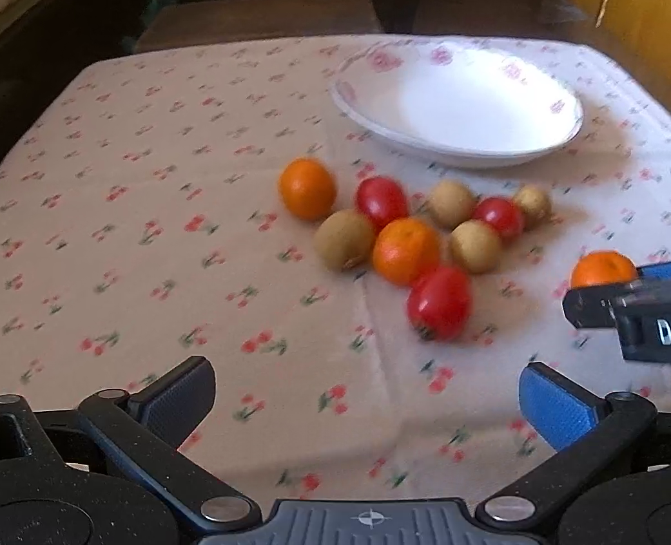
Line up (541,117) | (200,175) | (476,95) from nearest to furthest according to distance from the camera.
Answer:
(200,175) → (541,117) → (476,95)

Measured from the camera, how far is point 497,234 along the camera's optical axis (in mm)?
248

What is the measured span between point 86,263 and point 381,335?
16.6 cm

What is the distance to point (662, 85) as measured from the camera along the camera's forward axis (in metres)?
0.774

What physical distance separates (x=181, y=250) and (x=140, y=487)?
7.95 inches

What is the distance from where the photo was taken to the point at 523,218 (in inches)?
10.29

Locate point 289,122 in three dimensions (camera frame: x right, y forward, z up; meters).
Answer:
(-0.035, 0.349, 0.112)

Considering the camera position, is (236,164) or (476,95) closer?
(236,164)

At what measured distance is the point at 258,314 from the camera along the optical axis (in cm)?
22.9

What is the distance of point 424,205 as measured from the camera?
284 millimetres

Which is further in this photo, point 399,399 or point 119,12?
point 119,12

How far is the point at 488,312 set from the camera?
231 millimetres

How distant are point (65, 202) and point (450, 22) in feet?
3.880

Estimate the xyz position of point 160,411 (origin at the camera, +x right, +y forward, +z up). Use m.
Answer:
(-0.042, 0.108, -0.033)

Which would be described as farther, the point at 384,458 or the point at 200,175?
the point at 200,175

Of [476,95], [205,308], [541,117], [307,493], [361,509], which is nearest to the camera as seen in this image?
[361,509]

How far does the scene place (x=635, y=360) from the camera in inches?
5.02

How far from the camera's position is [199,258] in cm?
25.1

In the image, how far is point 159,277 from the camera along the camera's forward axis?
241mm

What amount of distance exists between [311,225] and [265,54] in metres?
0.257

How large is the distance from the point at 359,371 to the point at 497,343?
67 millimetres

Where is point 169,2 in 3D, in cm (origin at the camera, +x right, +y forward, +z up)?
(-35.3, 84.0, 54.9)

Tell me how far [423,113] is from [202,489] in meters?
0.331
